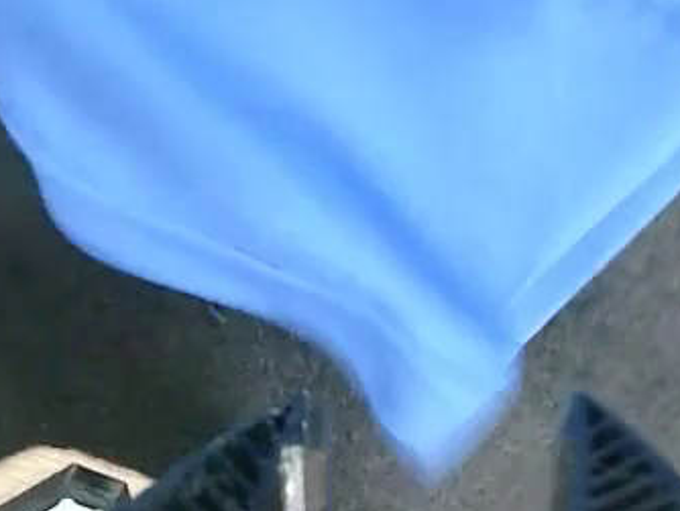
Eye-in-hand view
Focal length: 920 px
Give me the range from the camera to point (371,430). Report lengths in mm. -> Roughly 205 mm.
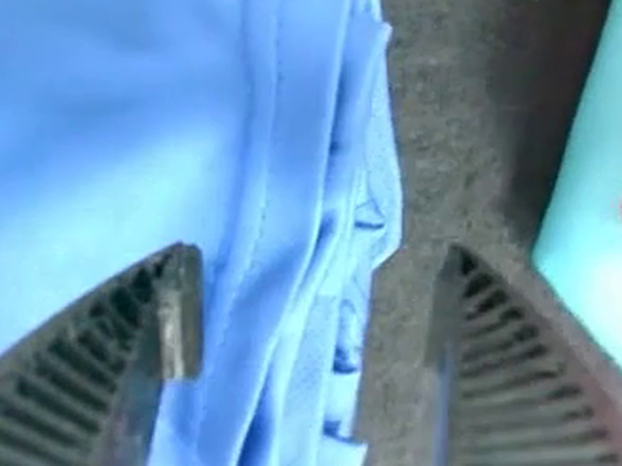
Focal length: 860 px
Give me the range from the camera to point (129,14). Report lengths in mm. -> Roughly 156 mm.
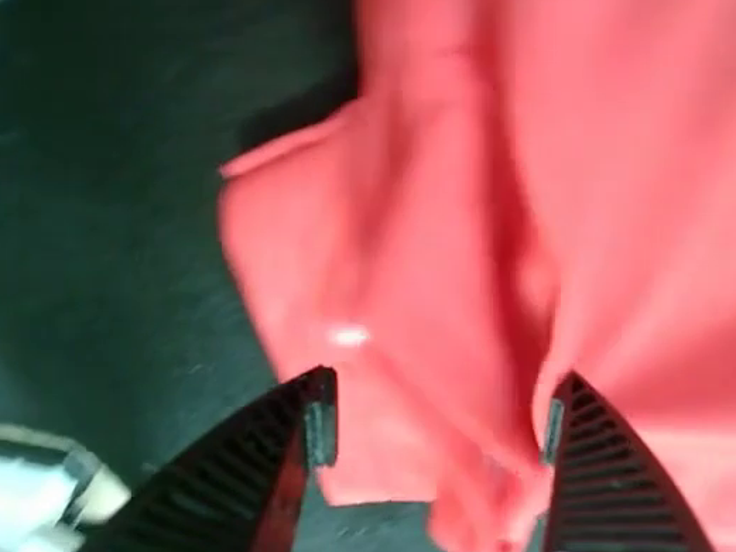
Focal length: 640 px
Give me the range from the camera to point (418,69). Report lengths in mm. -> Roughly 127 mm.
